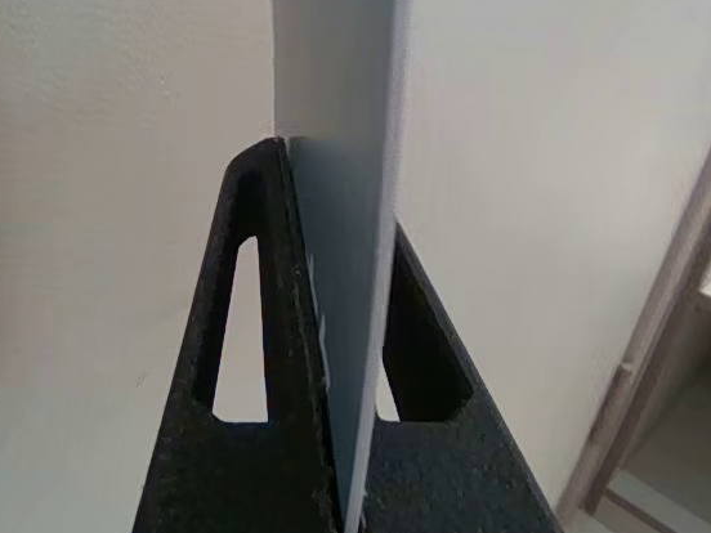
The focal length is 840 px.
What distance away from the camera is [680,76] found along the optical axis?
650 mm

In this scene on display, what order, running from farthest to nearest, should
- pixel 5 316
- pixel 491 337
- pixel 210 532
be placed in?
pixel 491 337
pixel 5 316
pixel 210 532

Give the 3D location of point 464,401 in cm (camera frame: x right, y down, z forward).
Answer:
(1.1, 1.4, 9.4)

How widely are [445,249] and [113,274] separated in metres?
0.227

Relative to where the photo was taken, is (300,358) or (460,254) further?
(460,254)

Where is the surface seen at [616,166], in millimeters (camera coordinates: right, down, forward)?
(180, -72, 622)

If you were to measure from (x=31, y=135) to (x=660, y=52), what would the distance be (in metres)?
0.489

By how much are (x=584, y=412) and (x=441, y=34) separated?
0.761 meters

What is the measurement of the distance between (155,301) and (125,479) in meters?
0.077

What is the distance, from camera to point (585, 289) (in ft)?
2.387

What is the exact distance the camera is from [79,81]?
7.70 inches

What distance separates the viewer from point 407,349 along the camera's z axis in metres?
0.103

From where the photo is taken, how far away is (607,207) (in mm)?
656

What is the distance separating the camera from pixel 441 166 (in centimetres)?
38.9

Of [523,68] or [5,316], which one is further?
[523,68]

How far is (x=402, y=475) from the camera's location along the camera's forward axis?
3.27 inches

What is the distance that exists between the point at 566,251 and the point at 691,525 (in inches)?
24.69

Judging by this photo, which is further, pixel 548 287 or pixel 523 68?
pixel 548 287

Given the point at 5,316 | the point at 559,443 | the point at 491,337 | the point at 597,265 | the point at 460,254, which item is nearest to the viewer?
the point at 5,316

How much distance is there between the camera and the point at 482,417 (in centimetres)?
9.1

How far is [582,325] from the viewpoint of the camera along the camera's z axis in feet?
2.567

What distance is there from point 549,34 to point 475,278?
0.476ft

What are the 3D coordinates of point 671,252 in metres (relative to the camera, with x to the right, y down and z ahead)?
(0.328, -0.017, 0.950)
